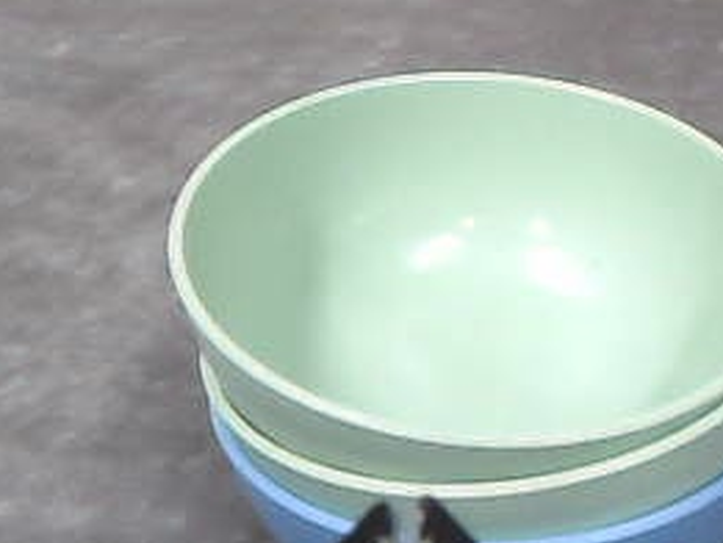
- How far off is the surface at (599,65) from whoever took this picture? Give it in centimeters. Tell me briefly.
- 57.3 cm from the camera.
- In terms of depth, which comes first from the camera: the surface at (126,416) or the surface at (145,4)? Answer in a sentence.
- I'd say the surface at (126,416).
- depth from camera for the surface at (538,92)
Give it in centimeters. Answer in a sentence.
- It's 32.0 cm away.
